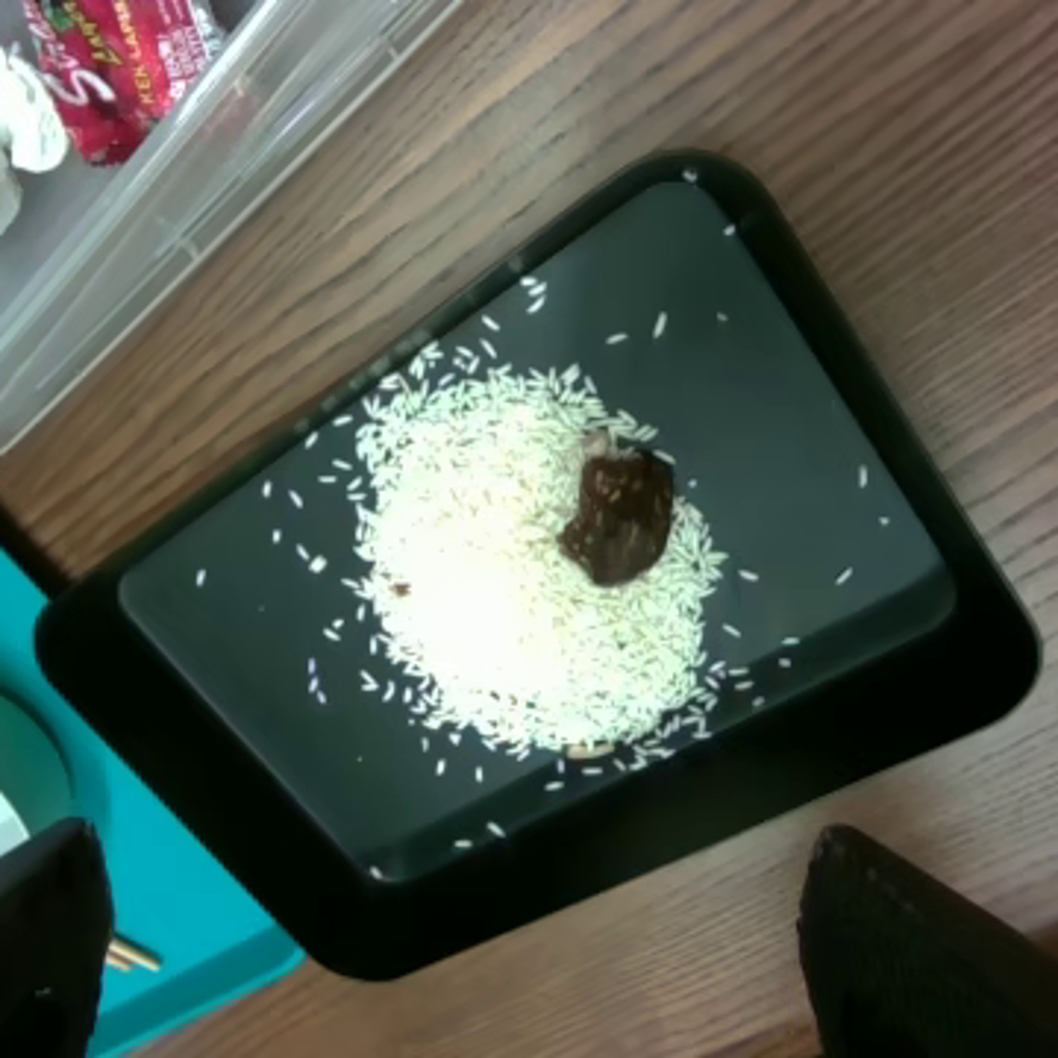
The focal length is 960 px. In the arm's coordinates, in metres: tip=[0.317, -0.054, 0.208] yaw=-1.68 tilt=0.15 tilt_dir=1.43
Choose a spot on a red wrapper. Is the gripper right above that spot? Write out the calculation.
Red wrapper: pixel (121, 48)
Going straight down, the gripper lands at: (564, 353)
Error right in the image ≈ -0.122 m
Error up in the image ≈ 0.082 m
Image right, in the arm's axes = (cos(yaw), sin(yaw)) = (cos(-1.68), sin(-1.68)) = (-0.109, -0.994)
Image up, in the arm's axes = (-sin(yaw), cos(yaw)) = (0.994, -0.109)
Move = error right × image right + error up × image up = -0.122 × (-0.109, -0.994) + 0.082 × (0.994, -0.109) = (0.095, 0.112) m
Target = tip + move = (0.317, -0.054) + (0.095, 0.112) = (0.412, 0.058) m
Length of the move = √(0.095² + 0.112²) = 0.147 m
Lined up (within 0.02 m)? 0.147 ≥ 0.02, so no
